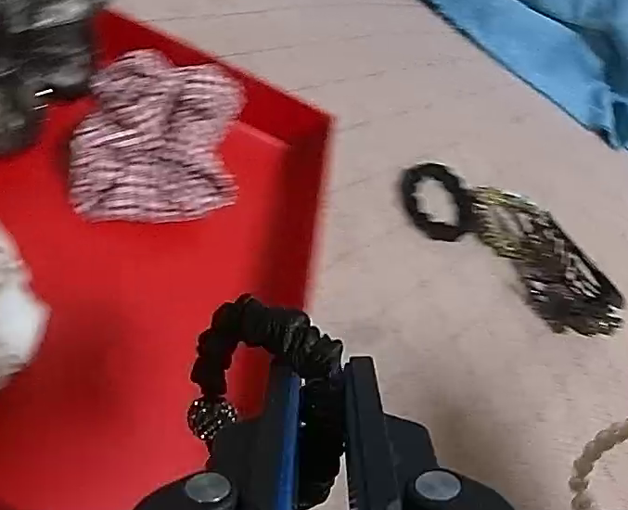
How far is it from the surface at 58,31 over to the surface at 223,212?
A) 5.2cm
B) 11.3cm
B)

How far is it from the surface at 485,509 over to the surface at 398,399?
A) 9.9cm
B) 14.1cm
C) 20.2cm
C)

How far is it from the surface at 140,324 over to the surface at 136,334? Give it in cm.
0.5cm

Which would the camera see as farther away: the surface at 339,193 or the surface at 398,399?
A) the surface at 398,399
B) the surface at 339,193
B)

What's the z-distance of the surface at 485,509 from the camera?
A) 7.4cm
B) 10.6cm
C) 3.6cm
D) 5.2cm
A)

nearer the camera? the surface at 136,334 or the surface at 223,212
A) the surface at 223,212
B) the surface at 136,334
B)

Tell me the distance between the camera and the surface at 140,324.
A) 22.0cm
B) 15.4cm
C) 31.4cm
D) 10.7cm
A)

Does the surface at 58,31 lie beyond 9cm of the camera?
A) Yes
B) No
A)

